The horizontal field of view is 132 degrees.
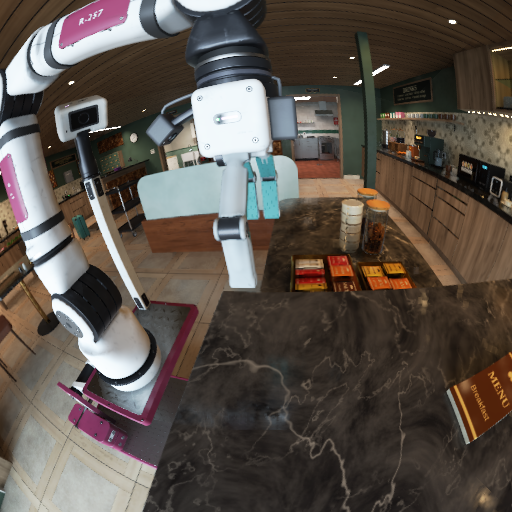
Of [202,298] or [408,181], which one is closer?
[202,298]

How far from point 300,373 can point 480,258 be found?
2.099 metres

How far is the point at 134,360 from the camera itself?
0.358 meters

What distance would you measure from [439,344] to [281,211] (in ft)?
4.230

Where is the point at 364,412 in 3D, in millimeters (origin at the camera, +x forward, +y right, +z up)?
(192, 127, -183)

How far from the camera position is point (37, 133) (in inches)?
7.00

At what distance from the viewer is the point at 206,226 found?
246.4 cm

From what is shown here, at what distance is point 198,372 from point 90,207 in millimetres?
7412

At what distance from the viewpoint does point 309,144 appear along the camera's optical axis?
739.2 cm

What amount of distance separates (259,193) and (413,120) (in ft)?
10.075

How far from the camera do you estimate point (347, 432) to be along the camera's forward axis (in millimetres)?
177

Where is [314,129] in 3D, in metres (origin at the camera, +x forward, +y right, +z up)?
(7.500, 2.282, 4.935)

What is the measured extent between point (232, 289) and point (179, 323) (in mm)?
1469

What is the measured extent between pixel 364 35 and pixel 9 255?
23.471 feet

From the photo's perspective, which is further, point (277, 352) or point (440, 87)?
point (440, 87)

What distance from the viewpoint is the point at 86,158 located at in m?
0.352

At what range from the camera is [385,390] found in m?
0.208

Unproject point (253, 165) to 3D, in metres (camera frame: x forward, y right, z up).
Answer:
(2.051, -0.024, 0.885)

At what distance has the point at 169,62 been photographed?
1.709 m

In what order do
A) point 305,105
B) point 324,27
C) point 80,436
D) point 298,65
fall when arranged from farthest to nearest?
point 305,105, point 298,65, point 324,27, point 80,436

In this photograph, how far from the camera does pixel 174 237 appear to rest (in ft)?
8.582

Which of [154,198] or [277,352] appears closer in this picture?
[277,352]

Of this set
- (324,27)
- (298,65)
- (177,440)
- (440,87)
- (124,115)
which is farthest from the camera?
(124,115)
